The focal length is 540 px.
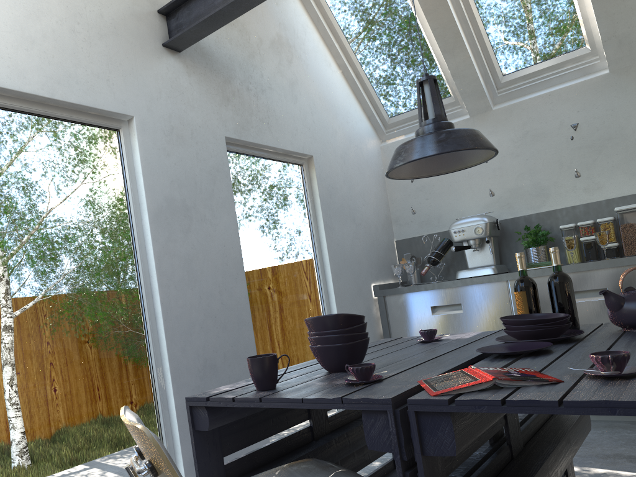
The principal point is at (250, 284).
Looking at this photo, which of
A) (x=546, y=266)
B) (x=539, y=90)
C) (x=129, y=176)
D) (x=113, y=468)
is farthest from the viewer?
(x=539, y=90)

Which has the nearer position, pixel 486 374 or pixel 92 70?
pixel 486 374

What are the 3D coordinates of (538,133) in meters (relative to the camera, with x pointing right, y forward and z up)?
(2.21, 4.16, 1.16)

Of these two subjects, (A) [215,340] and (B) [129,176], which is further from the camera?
(A) [215,340]

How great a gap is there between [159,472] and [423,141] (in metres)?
1.48

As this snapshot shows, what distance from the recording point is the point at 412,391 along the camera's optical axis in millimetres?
1454

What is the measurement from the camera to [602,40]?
371 centimetres

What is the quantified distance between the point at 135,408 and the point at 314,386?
4.17 feet

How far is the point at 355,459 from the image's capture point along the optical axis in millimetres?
2598

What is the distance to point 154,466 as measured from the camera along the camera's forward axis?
140 centimetres

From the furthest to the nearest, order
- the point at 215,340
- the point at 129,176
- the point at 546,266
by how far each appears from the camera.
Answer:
1. the point at 546,266
2. the point at 215,340
3. the point at 129,176

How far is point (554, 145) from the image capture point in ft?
13.4

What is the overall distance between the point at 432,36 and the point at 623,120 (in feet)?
4.82

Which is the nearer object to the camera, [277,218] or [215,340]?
[215,340]

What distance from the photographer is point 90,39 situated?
268 centimetres

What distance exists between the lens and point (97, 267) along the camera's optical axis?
2.64 m

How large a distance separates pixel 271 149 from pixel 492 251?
1905 millimetres

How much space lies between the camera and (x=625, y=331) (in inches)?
78.7

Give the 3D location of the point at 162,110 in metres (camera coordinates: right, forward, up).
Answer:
(-0.48, 2.99, 0.96)

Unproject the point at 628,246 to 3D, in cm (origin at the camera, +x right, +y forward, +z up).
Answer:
(260, 373, 26)

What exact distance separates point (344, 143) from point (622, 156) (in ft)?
6.48

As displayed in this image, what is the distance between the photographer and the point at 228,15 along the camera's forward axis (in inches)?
111

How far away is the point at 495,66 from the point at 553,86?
0.44 m
